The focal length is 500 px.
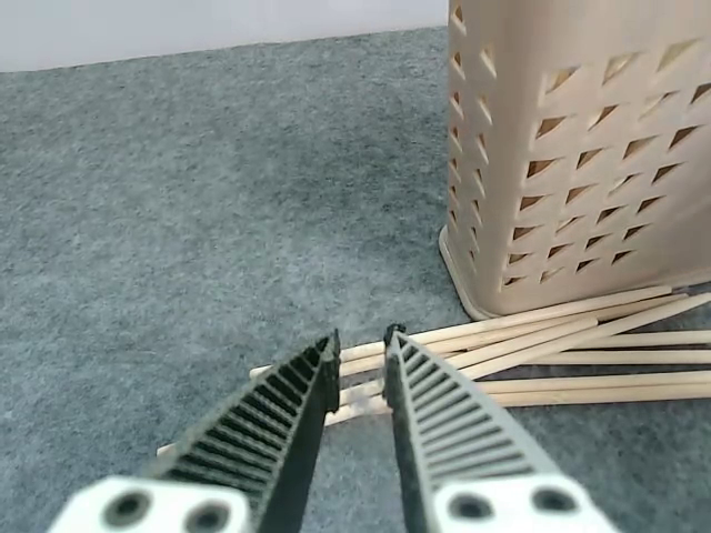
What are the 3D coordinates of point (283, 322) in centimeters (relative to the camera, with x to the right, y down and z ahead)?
(-3.5, 2.9, 24.7)

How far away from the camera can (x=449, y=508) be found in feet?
0.239

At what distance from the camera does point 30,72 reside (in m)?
0.440

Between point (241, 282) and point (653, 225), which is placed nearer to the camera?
point (653, 225)

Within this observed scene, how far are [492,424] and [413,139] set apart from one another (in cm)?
26.0

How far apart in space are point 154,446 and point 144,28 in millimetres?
355

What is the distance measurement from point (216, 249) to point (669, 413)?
0.753ft

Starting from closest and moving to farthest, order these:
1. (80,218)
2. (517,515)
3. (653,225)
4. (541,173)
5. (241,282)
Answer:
(517,515)
(541,173)
(653,225)
(241,282)
(80,218)

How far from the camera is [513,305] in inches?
8.76

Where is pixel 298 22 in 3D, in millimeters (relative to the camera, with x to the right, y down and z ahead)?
(-47, -200, 417)

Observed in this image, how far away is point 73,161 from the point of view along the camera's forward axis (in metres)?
0.349

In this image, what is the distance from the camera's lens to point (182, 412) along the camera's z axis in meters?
0.222

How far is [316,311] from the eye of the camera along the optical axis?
0.249 metres

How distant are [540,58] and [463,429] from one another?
0.317ft

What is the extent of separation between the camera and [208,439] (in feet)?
0.303

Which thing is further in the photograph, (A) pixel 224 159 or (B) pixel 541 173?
(A) pixel 224 159

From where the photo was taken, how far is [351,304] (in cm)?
24.9

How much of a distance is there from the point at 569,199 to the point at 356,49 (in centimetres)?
28.8

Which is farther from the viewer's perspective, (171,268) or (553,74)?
(171,268)

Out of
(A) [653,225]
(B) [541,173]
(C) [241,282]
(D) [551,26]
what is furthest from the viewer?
(C) [241,282]

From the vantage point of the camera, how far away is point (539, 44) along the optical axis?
129 millimetres

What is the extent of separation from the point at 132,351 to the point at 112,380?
0.016m

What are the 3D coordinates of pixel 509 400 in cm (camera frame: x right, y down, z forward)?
(6.3, 5.6, 20.5)
